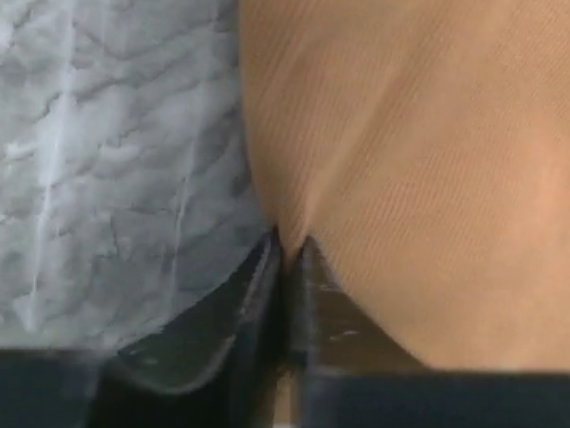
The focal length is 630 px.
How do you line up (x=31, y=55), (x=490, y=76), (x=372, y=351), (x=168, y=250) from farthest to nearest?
(x=490, y=76)
(x=168, y=250)
(x=31, y=55)
(x=372, y=351)

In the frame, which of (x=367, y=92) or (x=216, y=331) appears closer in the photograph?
(x=216, y=331)

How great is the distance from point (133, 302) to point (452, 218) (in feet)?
0.292

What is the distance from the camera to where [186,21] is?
0.132 meters

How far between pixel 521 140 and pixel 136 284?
11.5 centimetres

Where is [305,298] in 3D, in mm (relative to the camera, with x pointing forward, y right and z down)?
(102, 3, 14)

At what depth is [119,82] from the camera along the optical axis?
0.424ft

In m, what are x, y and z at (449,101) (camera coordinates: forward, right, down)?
(0.166, 0.044, -0.030)

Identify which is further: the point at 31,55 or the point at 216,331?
the point at 31,55

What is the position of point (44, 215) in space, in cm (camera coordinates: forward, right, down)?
(13.0, -4.9, 0.0)

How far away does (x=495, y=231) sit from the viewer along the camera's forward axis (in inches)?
7.23

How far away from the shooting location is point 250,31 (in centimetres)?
13.6

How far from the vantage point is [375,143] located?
0.158 m

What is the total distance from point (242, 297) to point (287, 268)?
0.98 inches

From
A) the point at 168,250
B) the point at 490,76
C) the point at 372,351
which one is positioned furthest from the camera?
the point at 490,76

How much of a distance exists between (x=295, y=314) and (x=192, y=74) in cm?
6.4

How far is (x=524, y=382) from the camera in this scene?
0.033 m

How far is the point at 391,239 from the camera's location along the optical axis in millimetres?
169

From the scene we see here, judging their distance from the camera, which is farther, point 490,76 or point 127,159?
point 490,76

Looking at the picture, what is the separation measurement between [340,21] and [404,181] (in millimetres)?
46

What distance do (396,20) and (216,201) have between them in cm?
6.3

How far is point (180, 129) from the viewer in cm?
13.7

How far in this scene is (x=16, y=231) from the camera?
0.420 feet
